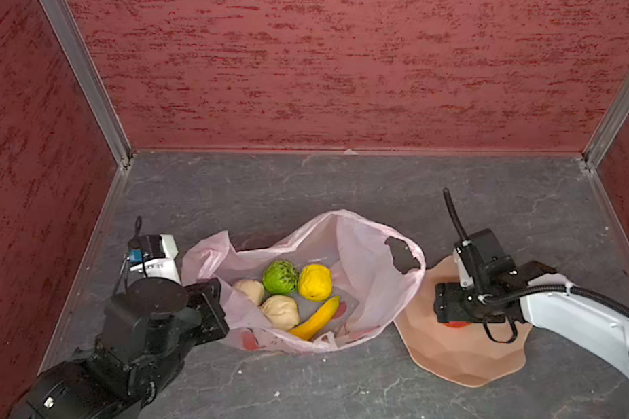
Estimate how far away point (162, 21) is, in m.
0.992
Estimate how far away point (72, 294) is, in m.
1.041
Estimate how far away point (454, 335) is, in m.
0.921
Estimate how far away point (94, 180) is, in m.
1.149
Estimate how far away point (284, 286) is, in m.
0.943
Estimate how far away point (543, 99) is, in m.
1.142
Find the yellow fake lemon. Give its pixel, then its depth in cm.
(315, 280), 94.5 cm
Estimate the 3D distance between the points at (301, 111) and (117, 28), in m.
0.423
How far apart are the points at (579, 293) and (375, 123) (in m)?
0.703
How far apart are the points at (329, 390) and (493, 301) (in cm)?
35.5
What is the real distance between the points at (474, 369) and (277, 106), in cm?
70.8
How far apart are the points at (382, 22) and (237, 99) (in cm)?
38.0
